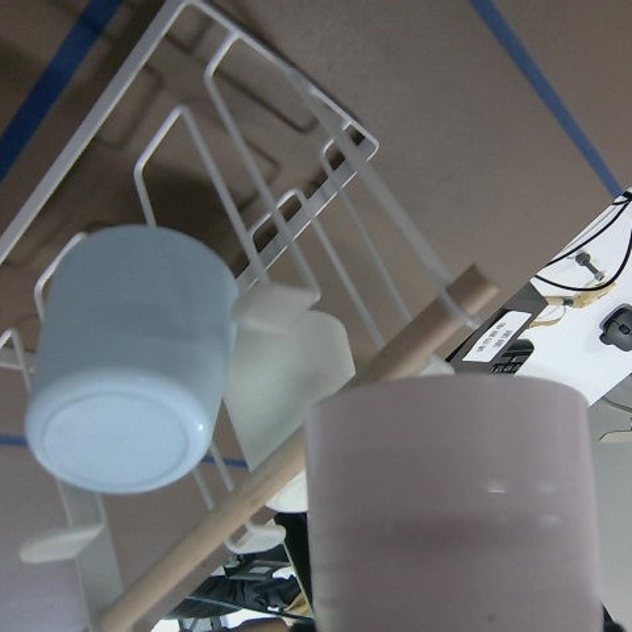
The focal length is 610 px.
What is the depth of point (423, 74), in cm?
34.6
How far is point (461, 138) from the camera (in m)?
0.40
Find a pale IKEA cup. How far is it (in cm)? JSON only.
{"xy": [452, 520], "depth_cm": 11.6}
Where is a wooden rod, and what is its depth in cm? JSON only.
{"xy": [435, 325], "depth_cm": 21.1}
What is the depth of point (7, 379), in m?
0.36
